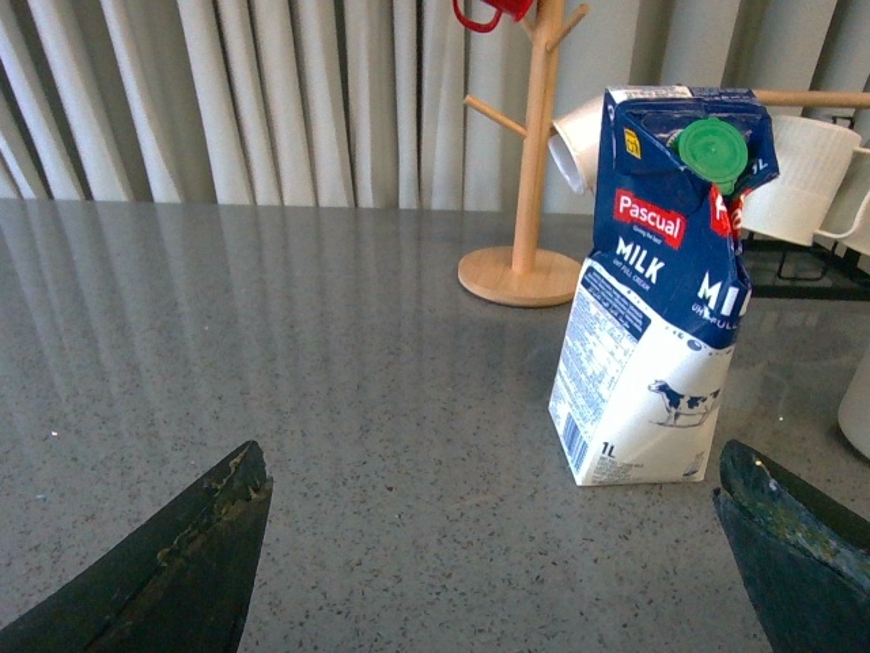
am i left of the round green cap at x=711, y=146 Yes.
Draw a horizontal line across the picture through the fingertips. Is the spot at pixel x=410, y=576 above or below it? Below.
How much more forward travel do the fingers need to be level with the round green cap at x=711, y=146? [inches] Around 6.3 inches.
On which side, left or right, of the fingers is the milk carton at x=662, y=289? Right.
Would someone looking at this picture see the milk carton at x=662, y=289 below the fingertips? No.
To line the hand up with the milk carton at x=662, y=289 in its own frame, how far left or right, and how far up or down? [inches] Right: 3.8 inches / down: 1.5 inches.
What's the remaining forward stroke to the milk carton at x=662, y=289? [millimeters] Around 151 millimeters.
